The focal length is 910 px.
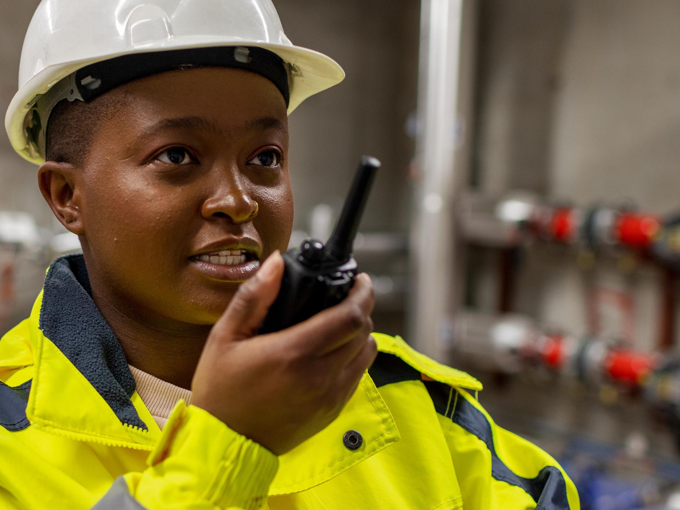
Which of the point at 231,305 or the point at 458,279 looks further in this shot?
the point at 458,279

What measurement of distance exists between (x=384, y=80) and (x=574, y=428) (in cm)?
165

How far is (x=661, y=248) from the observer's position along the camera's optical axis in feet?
10.8

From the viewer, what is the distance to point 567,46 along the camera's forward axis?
13.0 feet

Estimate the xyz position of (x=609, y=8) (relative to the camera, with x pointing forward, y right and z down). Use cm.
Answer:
(380, 110, -101)

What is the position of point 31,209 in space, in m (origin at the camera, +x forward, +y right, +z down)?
(3.32, -1.16, -0.17)

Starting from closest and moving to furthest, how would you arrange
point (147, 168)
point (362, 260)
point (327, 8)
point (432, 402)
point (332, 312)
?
point (332, 312) < point (147, 168) < point (432, 402) < point (327, 8) < point (362, 260)

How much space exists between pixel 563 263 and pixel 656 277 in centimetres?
42

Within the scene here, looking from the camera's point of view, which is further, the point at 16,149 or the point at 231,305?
the point at 16,149

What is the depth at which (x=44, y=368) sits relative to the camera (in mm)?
812

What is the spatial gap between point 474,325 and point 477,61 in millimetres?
1250

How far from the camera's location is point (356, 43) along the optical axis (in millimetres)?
3292

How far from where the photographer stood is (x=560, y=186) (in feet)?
13.2

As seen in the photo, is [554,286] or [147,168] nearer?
[147,168]

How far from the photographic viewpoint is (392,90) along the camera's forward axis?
3.66 meters

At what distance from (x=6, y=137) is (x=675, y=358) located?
102 inches

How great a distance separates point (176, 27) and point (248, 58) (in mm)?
74

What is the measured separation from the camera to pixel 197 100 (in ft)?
2.74

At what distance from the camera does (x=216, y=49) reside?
0.85m

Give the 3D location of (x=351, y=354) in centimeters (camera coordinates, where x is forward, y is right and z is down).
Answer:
(69, 1, 8)

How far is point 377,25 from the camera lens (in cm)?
342

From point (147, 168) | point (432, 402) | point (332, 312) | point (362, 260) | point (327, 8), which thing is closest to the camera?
point (332, 312)

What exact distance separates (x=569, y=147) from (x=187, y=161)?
11.0ft
